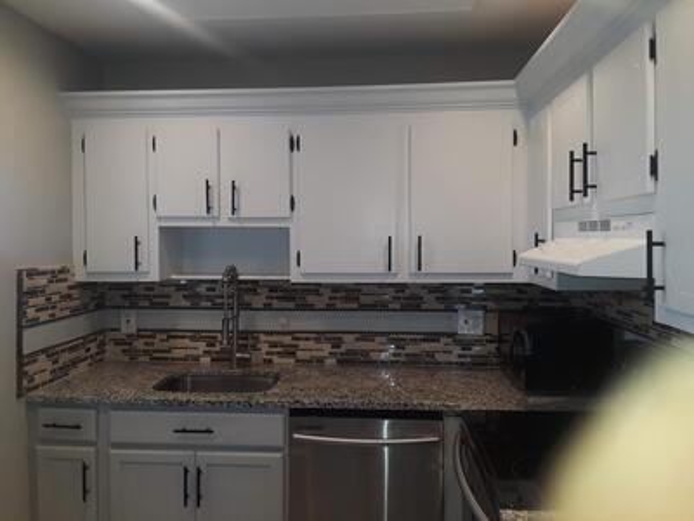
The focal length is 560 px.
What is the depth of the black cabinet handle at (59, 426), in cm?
224.5
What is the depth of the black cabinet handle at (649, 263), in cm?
116.2
